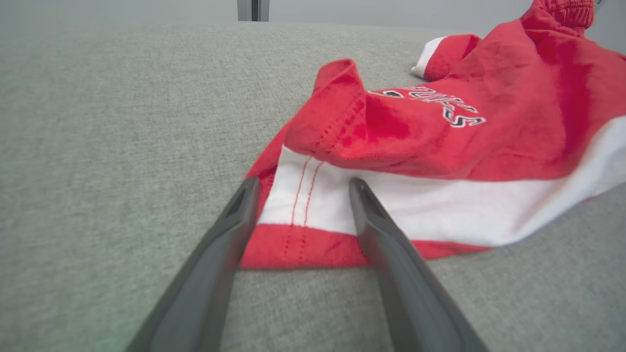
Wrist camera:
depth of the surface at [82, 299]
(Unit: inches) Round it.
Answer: 3 inches.
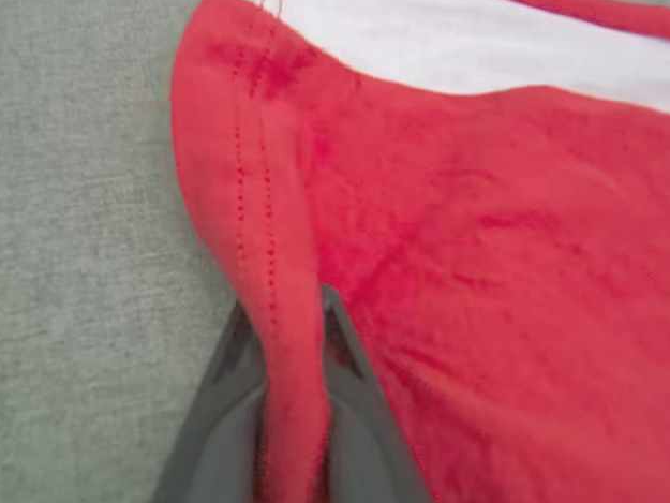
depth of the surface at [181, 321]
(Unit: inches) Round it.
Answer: 4 inches.
